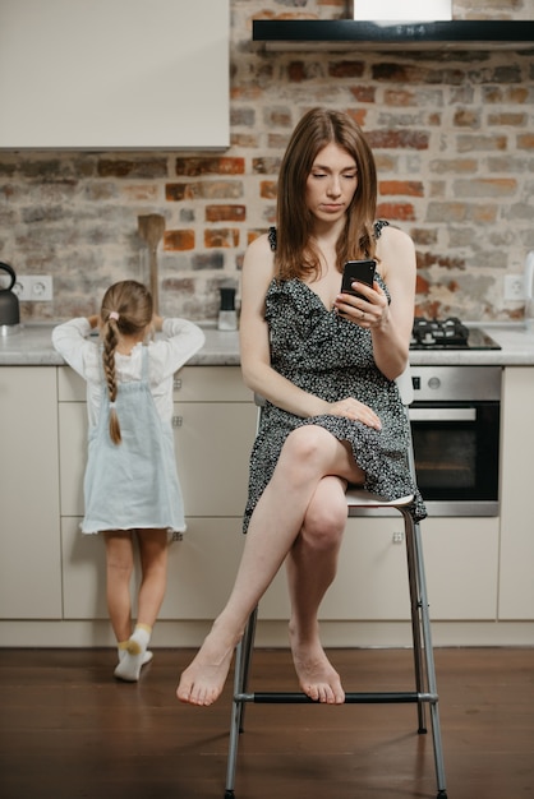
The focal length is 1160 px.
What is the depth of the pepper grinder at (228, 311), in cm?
385.5
